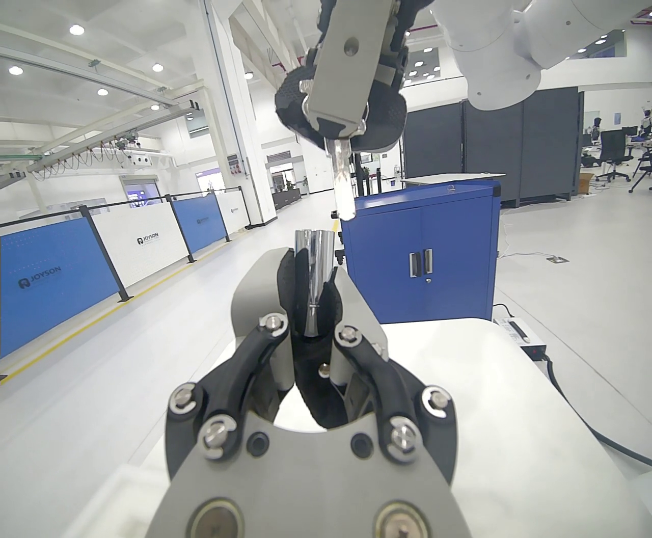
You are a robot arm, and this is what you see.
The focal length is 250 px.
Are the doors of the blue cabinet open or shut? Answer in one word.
Shut
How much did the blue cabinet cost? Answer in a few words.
Can't tell from the photo
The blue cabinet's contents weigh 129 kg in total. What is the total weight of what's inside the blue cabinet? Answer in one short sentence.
The contents of the blue cabinet weigh 129 kg.
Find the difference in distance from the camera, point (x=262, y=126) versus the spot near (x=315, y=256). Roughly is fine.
Around 633 cm
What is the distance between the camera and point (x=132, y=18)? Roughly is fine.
Around 322 cm
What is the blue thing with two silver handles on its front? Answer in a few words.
A metal storage cabinet
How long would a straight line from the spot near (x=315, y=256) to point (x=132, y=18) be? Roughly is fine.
Around 562 cm
